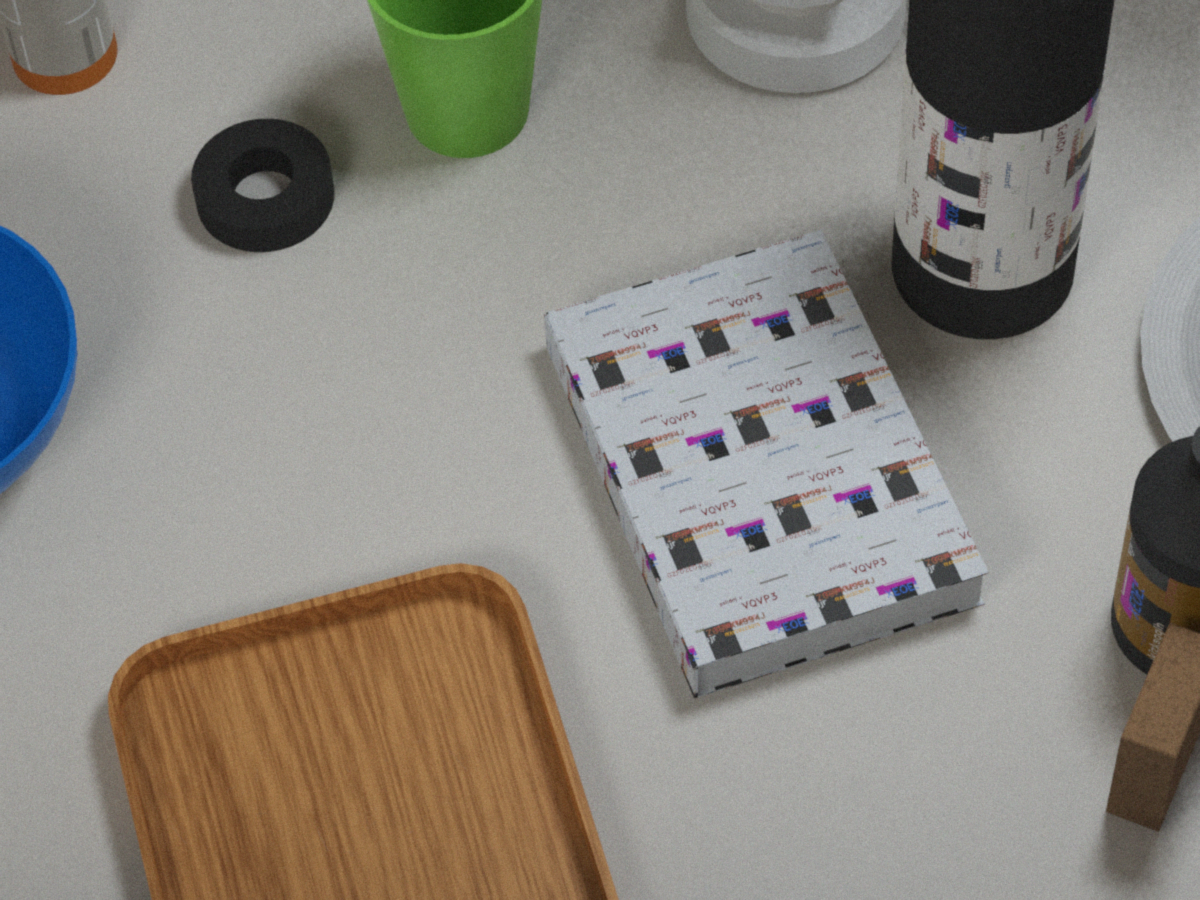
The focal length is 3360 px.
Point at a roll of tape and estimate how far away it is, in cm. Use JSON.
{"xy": [269, 214], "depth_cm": 162.3}
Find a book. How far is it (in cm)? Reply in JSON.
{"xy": [762, 463], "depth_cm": 152.5}
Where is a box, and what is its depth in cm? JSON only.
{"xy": [1159, 733], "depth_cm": 139.7}
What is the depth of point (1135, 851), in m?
1.443
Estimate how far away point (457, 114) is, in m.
1.626
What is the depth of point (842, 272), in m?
1.617
